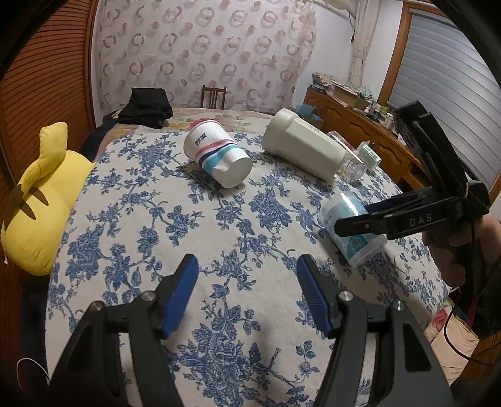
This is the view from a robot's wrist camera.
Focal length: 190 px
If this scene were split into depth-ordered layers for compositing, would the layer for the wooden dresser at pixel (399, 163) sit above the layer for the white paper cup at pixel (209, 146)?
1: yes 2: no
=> 2
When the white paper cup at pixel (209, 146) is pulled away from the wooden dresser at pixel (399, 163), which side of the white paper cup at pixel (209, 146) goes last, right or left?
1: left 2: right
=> 2
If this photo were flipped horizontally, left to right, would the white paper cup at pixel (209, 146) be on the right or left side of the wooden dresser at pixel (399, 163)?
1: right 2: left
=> 1
